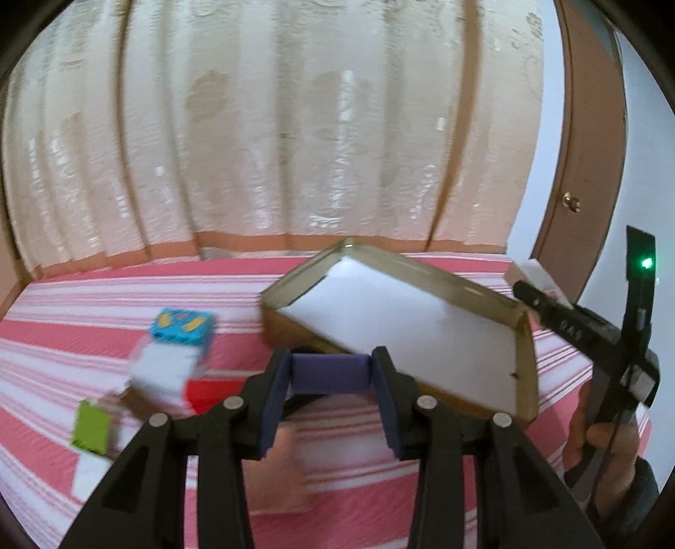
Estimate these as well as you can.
Q1. Where along the depth axis is the spot at pixel (530, 205), counting from the camera? Roughly is fine. Write numbers in words.
A1. Fifty-six centimetres.

Q2. Depth reading at the spot at pixel (428, 306)? Roughly is fine. Write numbers in words.
A2. Thirty-three centimetres.

Q3. Depth estimate for the spot at pixel (318, 485), please. Roughly is fine. Write numbers in words.
A3. Fifteen centimetres.

Q4. Determine the distance from the spot at pixel (340, 308) to the spot at pixel (530, 205). Roughly is fine. Write numbers in words.
A4. Sixty-eight centimetres.

Q5. Depth to the spot at pixel (456, 137), please. Roughly is fine. Write numbers in words.
A5. Thirty-five centimetres.

Q6. Tell me the distance from the viewpoint to the spot at pixel (264, 175). Roughly is fine. Write numbers in words.
A6. Thirty-three centimetres.

Q7. How far off is the spot at pixel (325, 202) from whoever took this picture? Roughly is fine. Write numbers in words.
A7. Thirty-nine centimetres.

